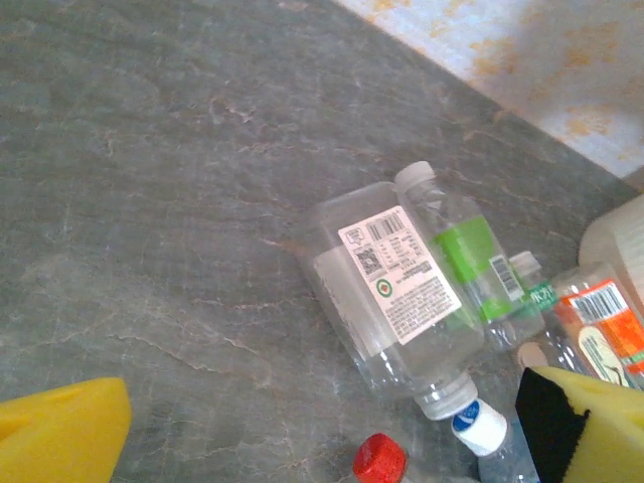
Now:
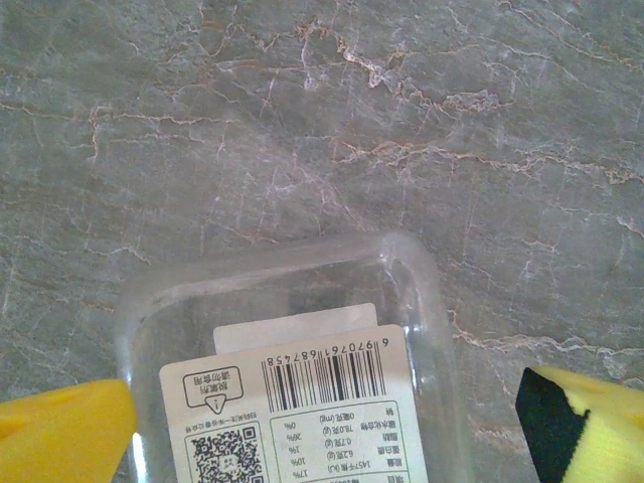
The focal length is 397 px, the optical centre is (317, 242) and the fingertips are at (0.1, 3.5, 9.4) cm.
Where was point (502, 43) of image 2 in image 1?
[295, 106]
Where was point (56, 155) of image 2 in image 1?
[89, 153]
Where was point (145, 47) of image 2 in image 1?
[131, 106]
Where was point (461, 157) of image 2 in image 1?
[290, 147]
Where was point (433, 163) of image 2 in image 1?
[278, 150]
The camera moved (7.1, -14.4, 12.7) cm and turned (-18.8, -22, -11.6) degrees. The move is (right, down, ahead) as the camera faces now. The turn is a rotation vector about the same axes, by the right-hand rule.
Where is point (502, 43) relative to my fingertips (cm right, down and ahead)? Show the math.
Same point in image 1: (295, 106)
Lens distortion: small
Corrected for the turn = (295, 106) rotated by (18.8, 22, 11.6) degrees = (518, -69)
Disparity in y = -69 - 43 = -112 px
Pixels from centre = -69 - 242 = -311 px
Depth = (focal length * move down - pixels from centre * move ahead) / disparity = (397 * (-14.4) - (-311) * 12.7) / (-112) = (-5716.8 - (-3949.7)) / (-112) = -1767.1 / (-112) = 15.8 cm
Right of the camera: about 7.5 cm
Down from the camera: about -8.0 cm
Offset = (right, down, depth) - fingertips = (7.5, -8.0, 15.8) - (0.1, 3.5, 9.4) = (7.4, -11.5, 6.4) cm
If I closed now, would that point be between the fingertips? no
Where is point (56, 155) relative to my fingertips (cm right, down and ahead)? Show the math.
Same point in image 1: (89, 153)
Lens distortion: small
Corrected for the turn = (89, 153) rotated by (18.8, 22, 11.6) degrees = (279, -10)
Disparity in x = 279 - 56 = 223 px
Pixels from centre = 279 - 317 = -38 px
Depth = (focal length * move right - pixels from centre * move ahead) / disparity = (397 * 7.1 - (-38) * 12.7) / 223 = (2818.7 - (-482.6)) / 223 = 3301.3 / 223 = 14.8 cm
Right of the camera = (x - centre x) * depth / focal length = (56 - 317) * 14.8 / 397 = -9.7 cm
Down from the camera = (y - centre y) * depth / focal length = (155 - 242) * 14.8 / 397 = -3.2 cm
Offset = (right, down, depth) - fingertips = (-9.7, -3.2, 14.8) - (0.1, 3.5, 9.4) = (-9.8, -6.7, 5.4) cm
If I closed now, would that point be between the fingertips? no
